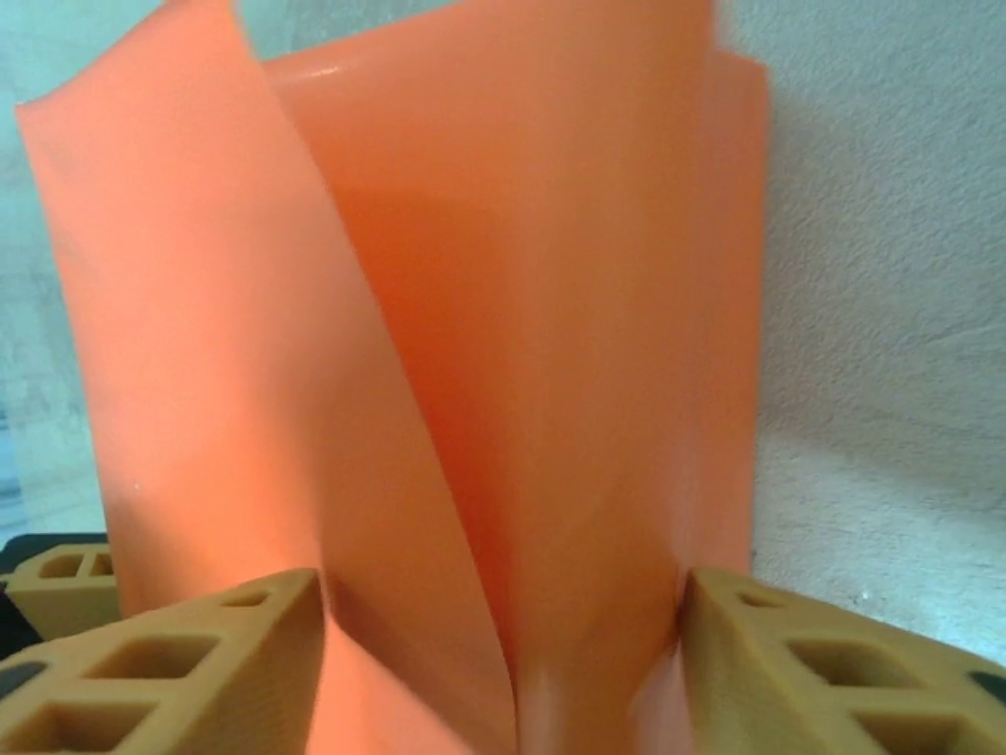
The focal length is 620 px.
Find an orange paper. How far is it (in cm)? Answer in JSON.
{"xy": [411, 282], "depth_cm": 10.1}
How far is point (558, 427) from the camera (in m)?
0.084
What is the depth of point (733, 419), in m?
0.115
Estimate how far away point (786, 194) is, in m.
0.110
